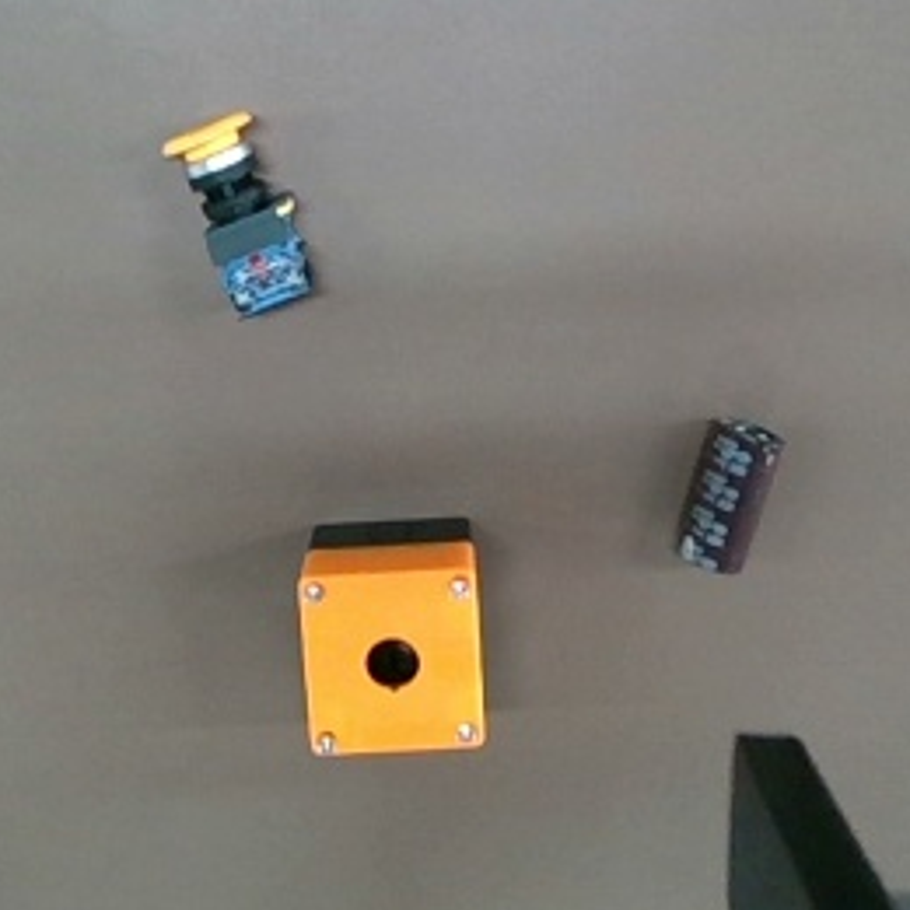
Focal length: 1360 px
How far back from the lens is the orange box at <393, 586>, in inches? Relative to the camera, the orange box at <393, 586> sits at a depth of 21.5 in.
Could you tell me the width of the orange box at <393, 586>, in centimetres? Measured across, the orange box at <393, 586> comes to 7.2 cm.
